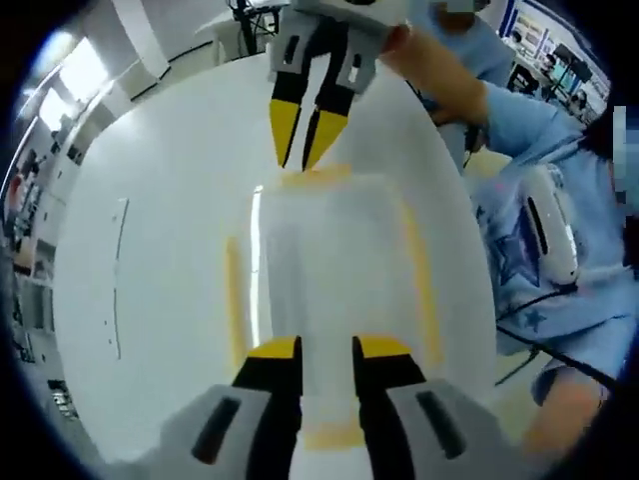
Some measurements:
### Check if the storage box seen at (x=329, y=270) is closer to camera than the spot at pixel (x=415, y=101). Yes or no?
yes

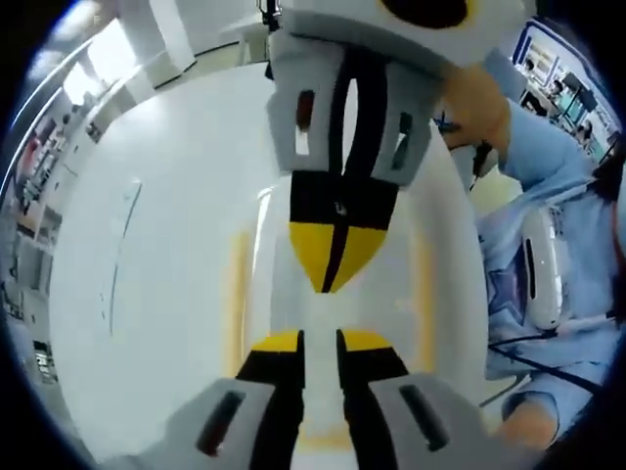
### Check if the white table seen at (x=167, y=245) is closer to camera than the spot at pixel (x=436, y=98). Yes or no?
no

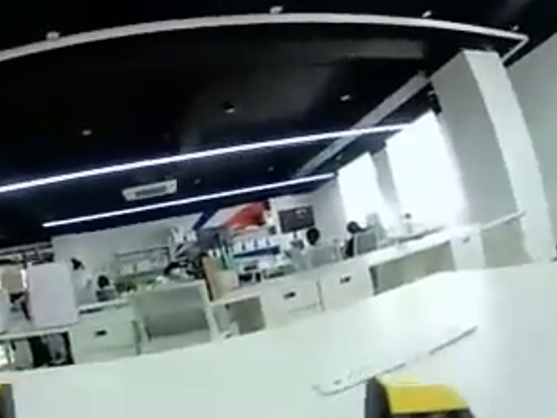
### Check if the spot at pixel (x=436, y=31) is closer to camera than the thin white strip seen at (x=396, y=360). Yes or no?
no

